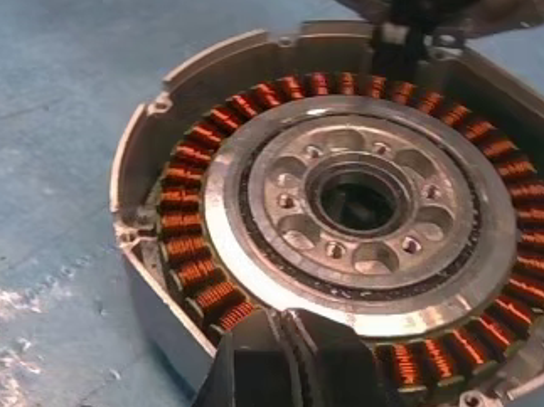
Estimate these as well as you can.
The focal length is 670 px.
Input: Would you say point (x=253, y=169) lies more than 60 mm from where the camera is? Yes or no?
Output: Yes.
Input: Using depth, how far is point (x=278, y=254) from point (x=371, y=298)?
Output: Around 19 mm.
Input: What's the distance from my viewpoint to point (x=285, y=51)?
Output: Around 159 mm.
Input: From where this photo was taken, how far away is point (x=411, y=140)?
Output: Around 143 mm.
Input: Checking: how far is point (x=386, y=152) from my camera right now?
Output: Around 143 mm.
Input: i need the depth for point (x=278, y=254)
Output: Around 128 mm.
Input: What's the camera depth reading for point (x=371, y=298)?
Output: Around 124 mm.
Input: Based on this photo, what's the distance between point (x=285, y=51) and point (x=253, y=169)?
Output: Around 36 mm.
